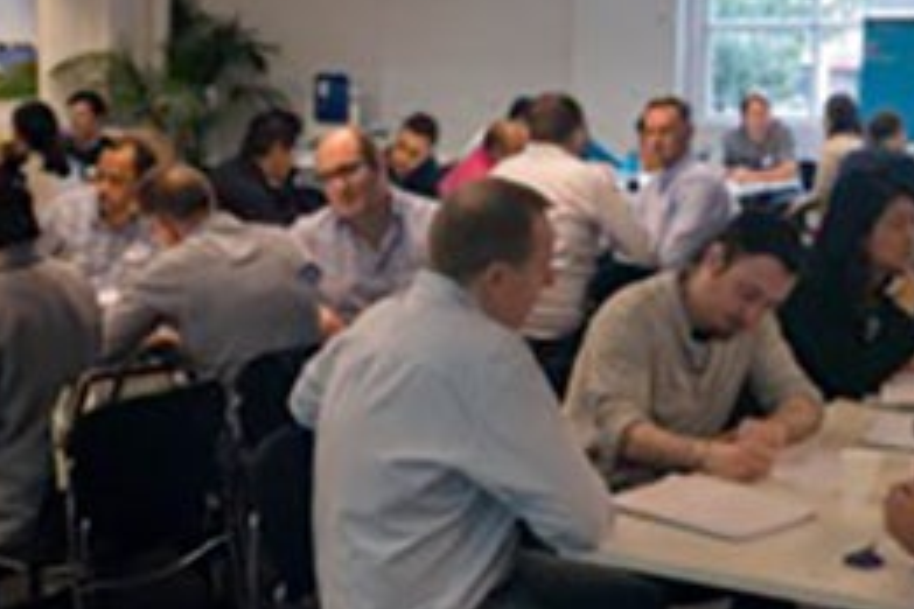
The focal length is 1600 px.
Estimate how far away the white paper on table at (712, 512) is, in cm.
284.6
